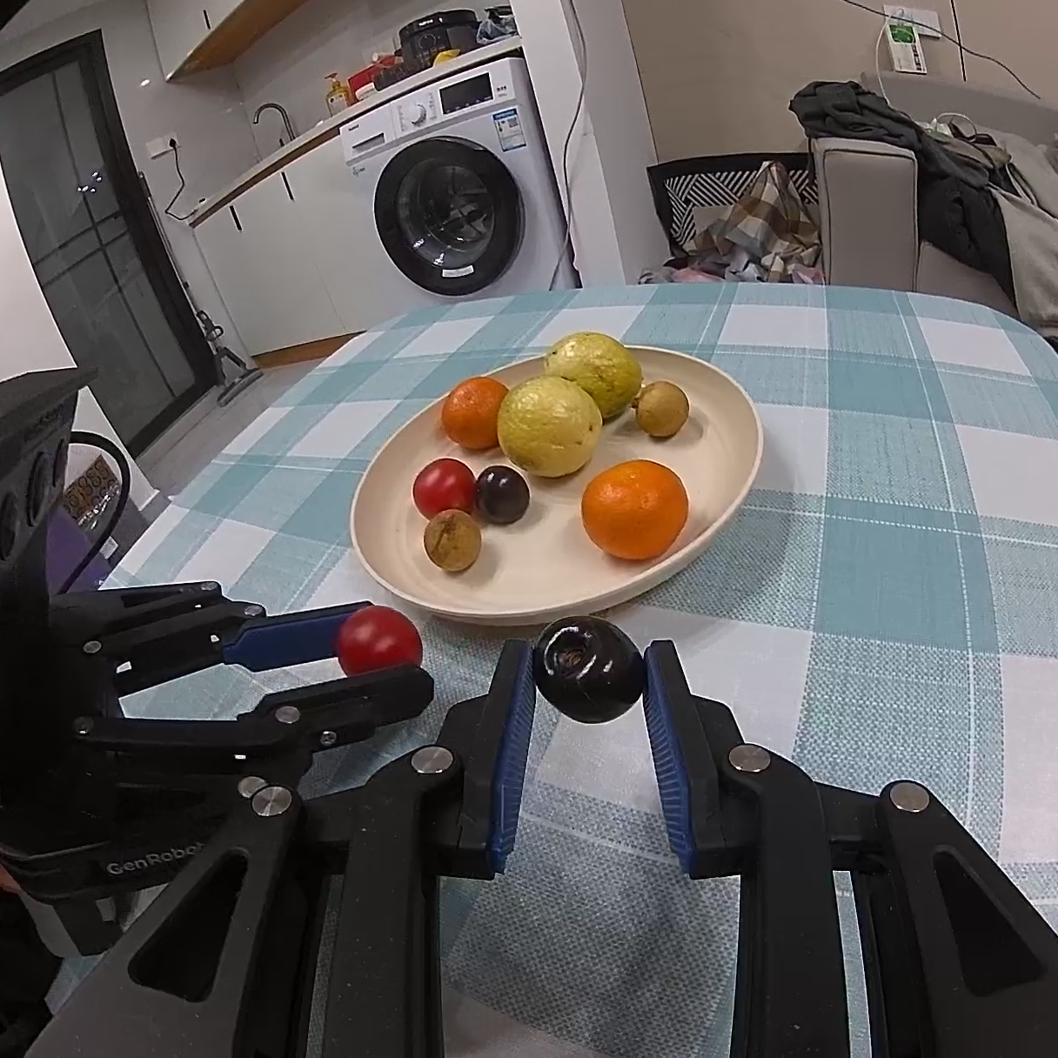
- If this picture were rotated 180 degrees, would the dark purple fruit at 590,682 end up to the left or right of the tomato at 379,639?
(A) left (B) right
- A
- If the photo were cut along a vertical line running between the tomato at 379,639 and the dark purple fruit at 590,682, which piece would hold the dark purple fruit at 590,682, the right or left one?
(A) left (B) right
- B
